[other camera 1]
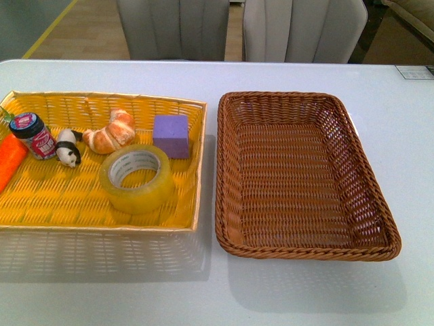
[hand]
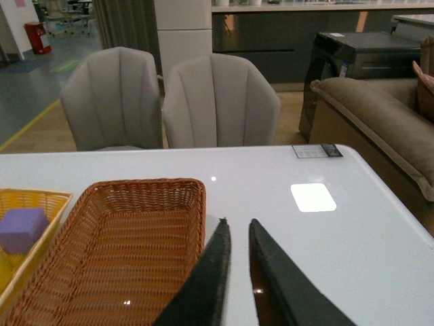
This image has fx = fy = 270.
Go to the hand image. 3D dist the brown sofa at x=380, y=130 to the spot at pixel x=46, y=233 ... 1.181 m
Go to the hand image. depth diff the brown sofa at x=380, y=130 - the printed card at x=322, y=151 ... 0.274 m
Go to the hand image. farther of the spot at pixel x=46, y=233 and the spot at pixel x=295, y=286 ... The spot at pixel x=46, y=233
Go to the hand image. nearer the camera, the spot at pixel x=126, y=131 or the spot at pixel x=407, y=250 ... The spot at pixel x=407, y=250
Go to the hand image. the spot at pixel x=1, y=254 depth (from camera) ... 0.483 m
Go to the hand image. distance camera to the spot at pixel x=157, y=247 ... 0.495 m
